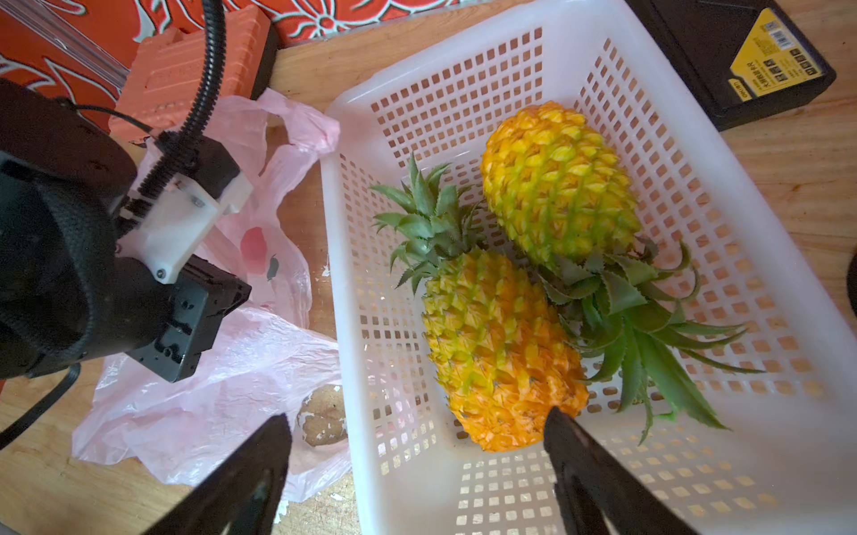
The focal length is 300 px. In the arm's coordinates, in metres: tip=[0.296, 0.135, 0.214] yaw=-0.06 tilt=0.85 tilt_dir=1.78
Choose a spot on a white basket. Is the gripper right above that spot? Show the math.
White basket: at (463, 50)
Spot straight below the gripper: (470, 403)
Error right in the picture ≈ 0.009 m, after correcting for the viewing angle (in raw pixels, the point is left of the landing spot)
Error up in the picture ≈ 0.267 m
Picture right, in the arm's axes = (cos(yaw), sin(yaw)) = (cos(-0.06), sin(-0.06)) = (0.998, -0.060)
Picture up, in the arm's axes = (-sin(yaw), cos(yaw)) = (0.060, 0.998)
Move = error right · picture right + error up · picture up = 0.009 · (0.998, -0.060) + 0.267 · (0.060, 0.998) = (0.025, 0.266) m
Target = tip + move = (0.296, 0.135) + (0.025, 0.266) = (0.321, 0.401) m
Distance to move = √(0.025² + 0.266²) = 0.267 m
Lined up (within 0.02 m)? 0.267 ≥ 0.02, so no
